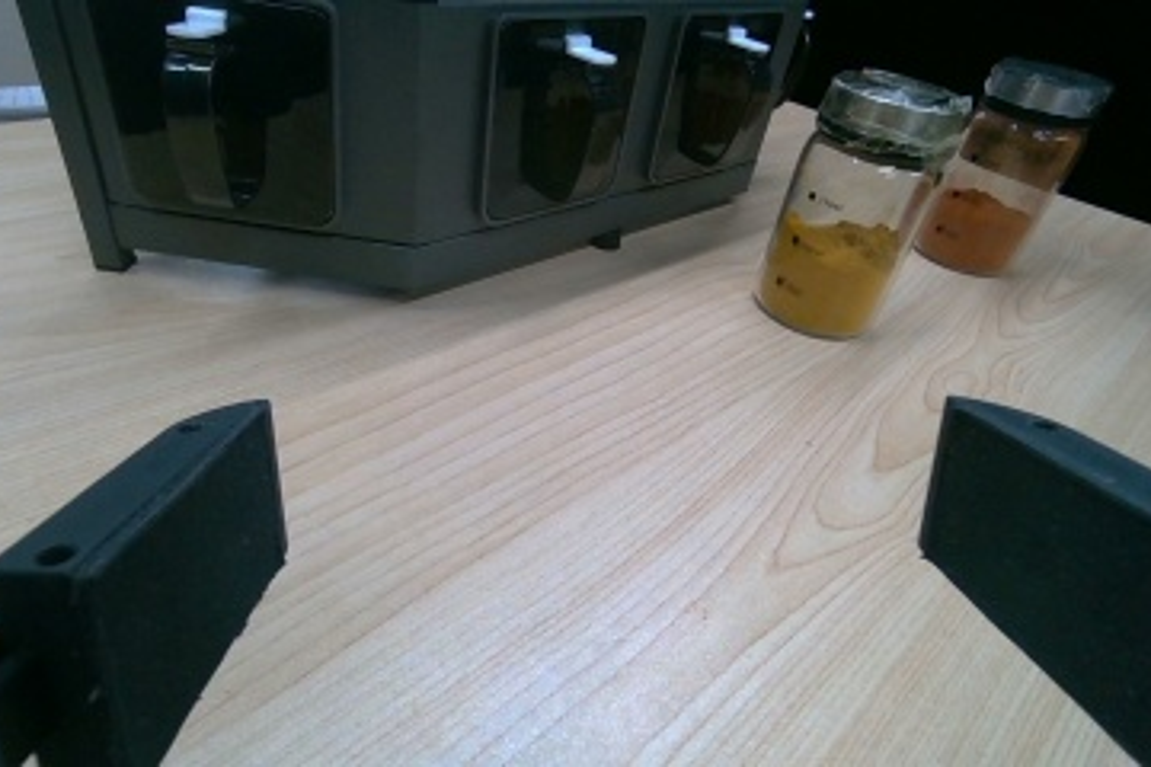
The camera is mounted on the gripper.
0.1m wide hole, the silver-lidded jar at 858,199 pass or not
Yes or no?

Yes

What's the distance from my viewpoint to the black-lidded jar at 1008,170?

0.366m

The silver-lidded jar at 858,199 — real length?

0.111m

